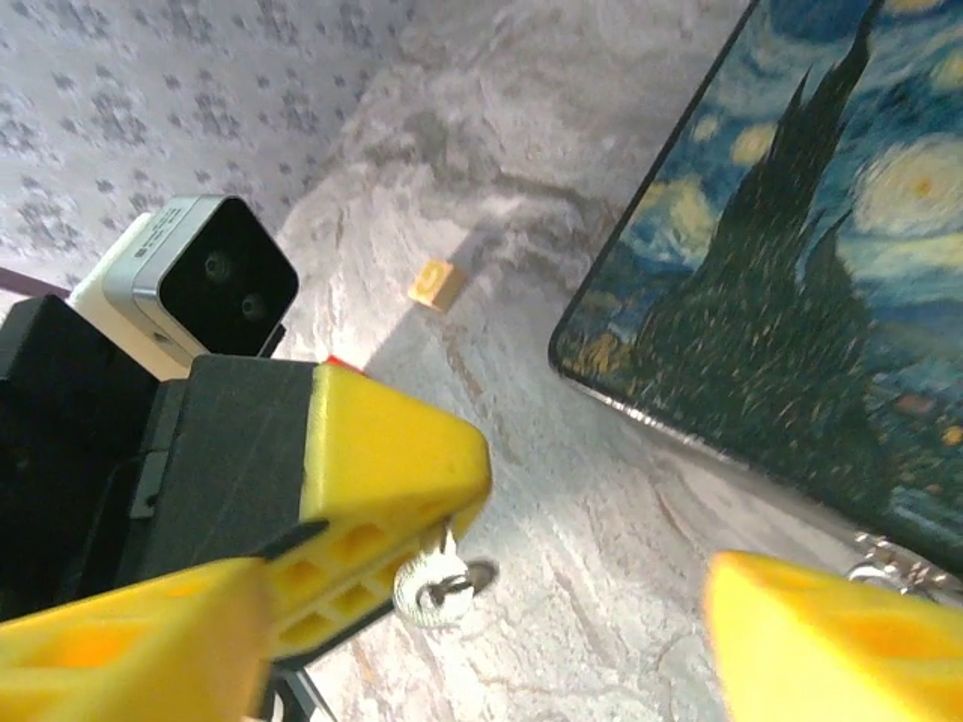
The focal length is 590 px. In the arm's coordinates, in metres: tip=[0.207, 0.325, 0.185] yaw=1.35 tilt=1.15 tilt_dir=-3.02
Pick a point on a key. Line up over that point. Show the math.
Key: pixel (440, 585)
Where the gripper would land: (776, 668)
Error right in the image ≈ -0.023 m
Error up in the image ≈ 0.005 m
Image right, in the arm's axes = (cos(yaw), sin(yaw)) = (cos(1.35), sin(1.35)) = (0.219, 0.976)
Image up, in the arm's axes = (-sin(yaw), cos(yaw)) = (-0.976, 0.219)
Move = error right * image right + error up * image up = -0.023 * (0.219, 0.976) + 0.005 * (-0.976, 0.219) = (-0.010, -0.021) m
New position = tip + move = (0.207, 0.325) + (-0.010, -0.021) = (0.197, 0.304) m
Distance to move = sqrt((-0.010)^2 + (-0.021)^2) = 0.023 m
Lined up before moving (within 0.02 m)? 0.023 >= 0.02, so no
